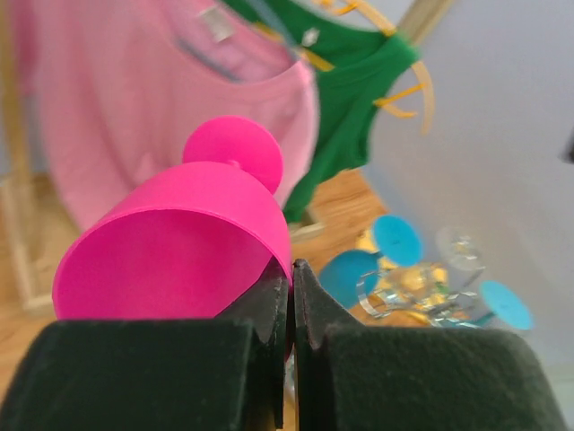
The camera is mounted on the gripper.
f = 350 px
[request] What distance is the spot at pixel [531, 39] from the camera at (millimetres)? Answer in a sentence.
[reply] The camera sees the spot at pixel [531, 39] at a depth of 740 mm.
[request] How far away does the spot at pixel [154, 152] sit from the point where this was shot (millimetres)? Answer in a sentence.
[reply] From the lens, the spot at pixel [154, 152] is about 560 mm away.
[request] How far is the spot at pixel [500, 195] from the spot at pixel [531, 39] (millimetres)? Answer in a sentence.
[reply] Measured point to point, the spot at pixel [500, 195] and the spot at pixel [531, 39] are 346 mm apart.
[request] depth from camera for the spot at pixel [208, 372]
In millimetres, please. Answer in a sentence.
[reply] From where the picture was taken, the spot at pixel [208, 372] is about 32 mm away.
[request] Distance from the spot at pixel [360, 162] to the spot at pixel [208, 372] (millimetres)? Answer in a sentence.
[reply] The spot at pixel [360, 162] lies at a distance from the spot at pixel [208, 372] of about 558 mm.
